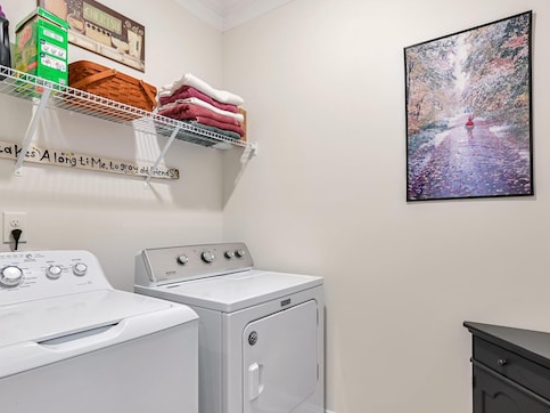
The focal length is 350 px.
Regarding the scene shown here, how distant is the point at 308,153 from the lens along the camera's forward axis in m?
2.01

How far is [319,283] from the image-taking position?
180 cm

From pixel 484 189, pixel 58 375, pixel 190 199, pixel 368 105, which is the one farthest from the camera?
pixel 190 199

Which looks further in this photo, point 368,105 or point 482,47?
point 368,105

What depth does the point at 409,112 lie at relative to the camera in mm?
1663

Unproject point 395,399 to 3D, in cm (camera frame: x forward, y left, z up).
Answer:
(163, -59, -95)

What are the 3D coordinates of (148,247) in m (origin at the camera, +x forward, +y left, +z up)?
(1.90, 0.68, -0.22)

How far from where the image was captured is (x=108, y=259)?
67.6 inches

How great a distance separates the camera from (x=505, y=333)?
128cm

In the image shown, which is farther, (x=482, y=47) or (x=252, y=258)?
(x=252, y=258)

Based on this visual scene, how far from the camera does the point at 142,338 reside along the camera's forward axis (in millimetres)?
969

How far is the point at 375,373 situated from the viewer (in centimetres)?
170

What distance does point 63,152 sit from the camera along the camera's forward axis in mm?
1595

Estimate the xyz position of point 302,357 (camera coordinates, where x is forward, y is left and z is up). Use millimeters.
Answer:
(1610, -131, -718)

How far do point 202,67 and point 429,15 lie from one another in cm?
135

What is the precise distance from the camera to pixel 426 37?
166cm

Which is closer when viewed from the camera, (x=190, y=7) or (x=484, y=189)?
(x=484, y=189)

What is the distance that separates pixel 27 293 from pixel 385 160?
1.57 meters

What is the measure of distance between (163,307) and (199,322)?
280 mm

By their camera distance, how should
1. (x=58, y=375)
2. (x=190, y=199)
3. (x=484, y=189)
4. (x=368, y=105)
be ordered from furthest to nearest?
(x=190, y=199)
(x=368, y=105)
(x=484, y=189)
(x=58, y=375)

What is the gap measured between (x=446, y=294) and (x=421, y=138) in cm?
72

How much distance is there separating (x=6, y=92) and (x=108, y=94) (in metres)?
0.36

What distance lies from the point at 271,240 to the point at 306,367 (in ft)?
2.52
